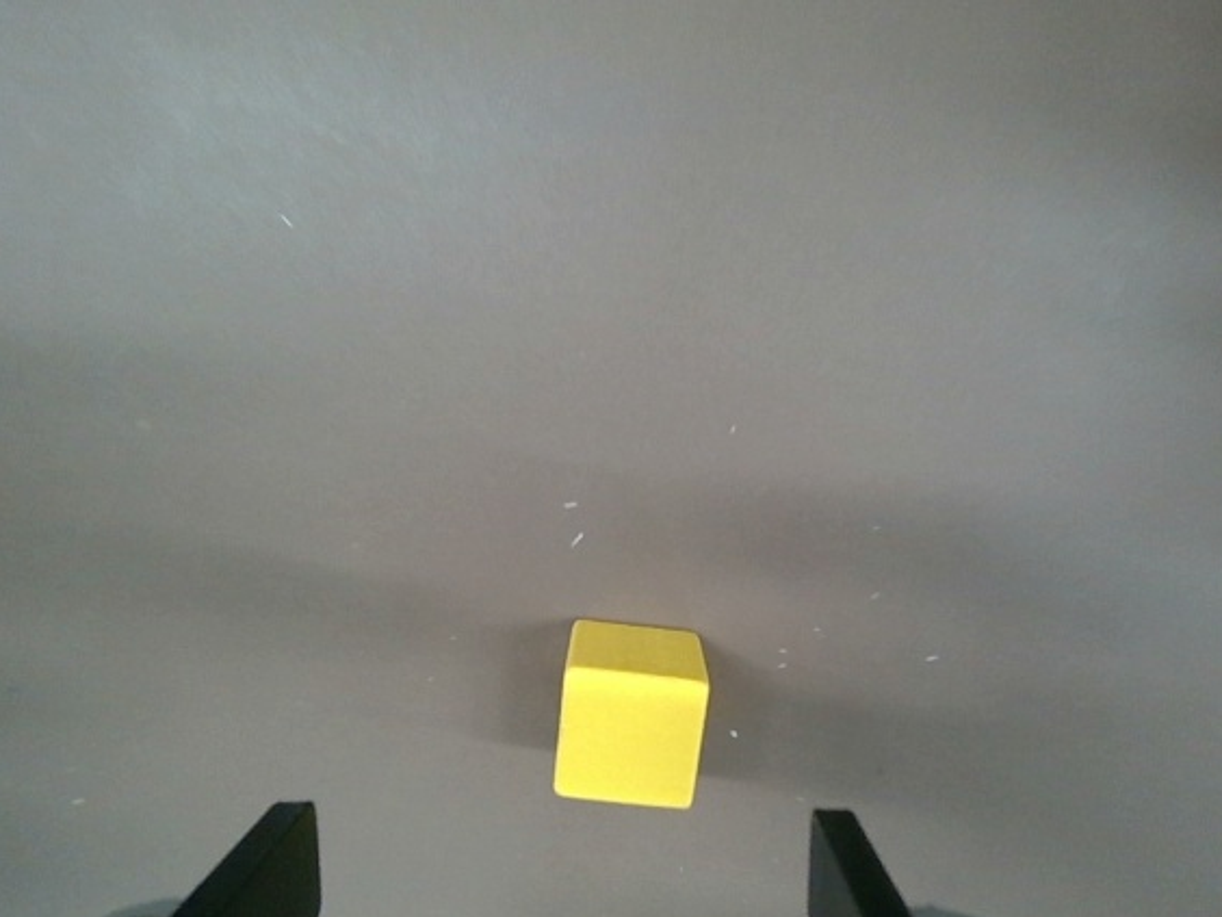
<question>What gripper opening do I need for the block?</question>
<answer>51 millimeters</answer>
